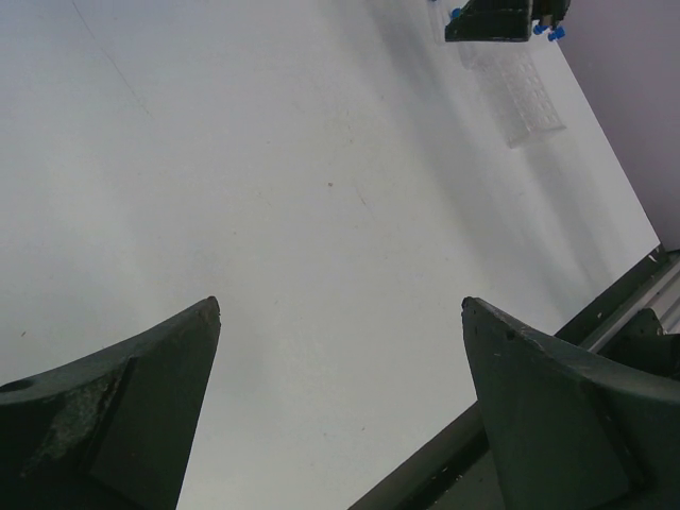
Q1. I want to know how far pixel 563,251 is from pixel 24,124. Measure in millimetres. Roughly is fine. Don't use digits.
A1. five hundred sixty-five millimetres

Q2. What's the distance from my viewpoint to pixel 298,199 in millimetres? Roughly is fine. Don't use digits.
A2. three hundred sixty-nine millimetres

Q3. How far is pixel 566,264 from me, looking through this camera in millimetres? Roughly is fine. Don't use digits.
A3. five hundred twenty-six millimetres

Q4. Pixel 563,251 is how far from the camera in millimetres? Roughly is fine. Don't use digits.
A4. five hundred twenty-nine millimetres

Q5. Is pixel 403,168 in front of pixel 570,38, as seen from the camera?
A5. yep

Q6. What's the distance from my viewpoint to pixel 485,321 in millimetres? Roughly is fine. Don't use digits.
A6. one hundred twenty-three millimetres

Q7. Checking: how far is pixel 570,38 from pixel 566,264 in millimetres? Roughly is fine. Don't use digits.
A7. four hundred forty-two millimetres

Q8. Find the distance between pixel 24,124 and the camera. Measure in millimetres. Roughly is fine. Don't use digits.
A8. two hundred eighty-four millimetres

